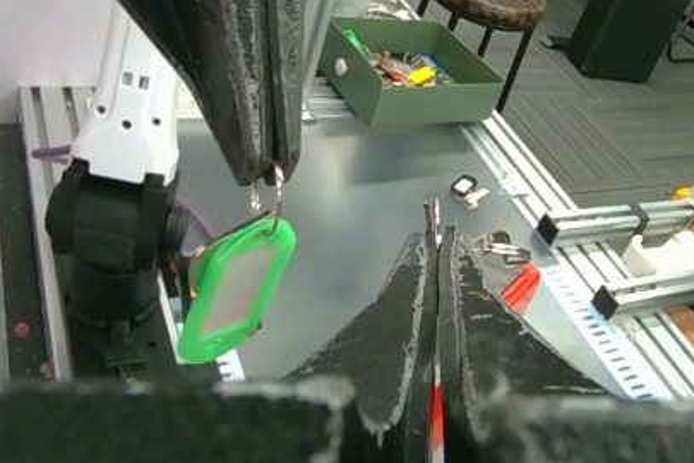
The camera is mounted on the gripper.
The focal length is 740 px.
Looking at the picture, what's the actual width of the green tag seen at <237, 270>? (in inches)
0.8 in.
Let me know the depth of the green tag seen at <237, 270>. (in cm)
16.5 cm.
